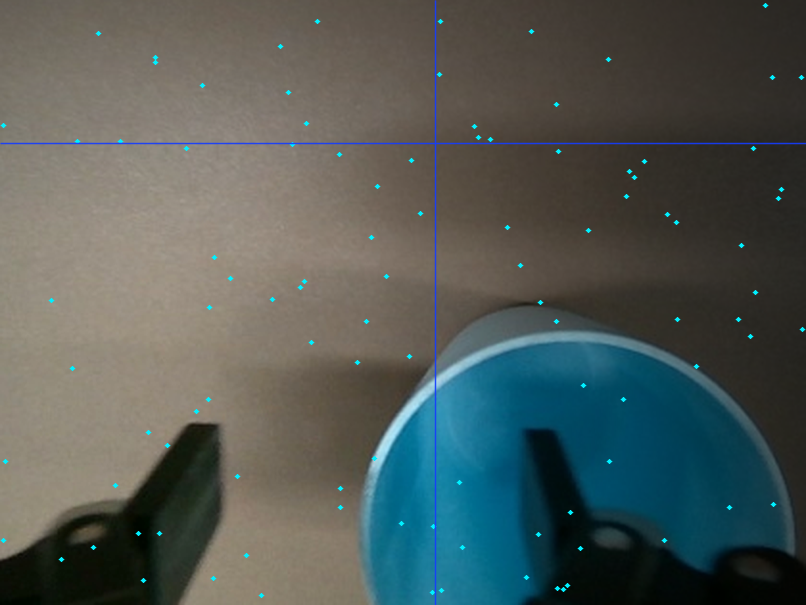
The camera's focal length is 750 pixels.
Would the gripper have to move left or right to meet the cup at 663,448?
Right
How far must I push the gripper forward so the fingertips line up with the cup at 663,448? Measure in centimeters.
Roughly 1.9 centimeters
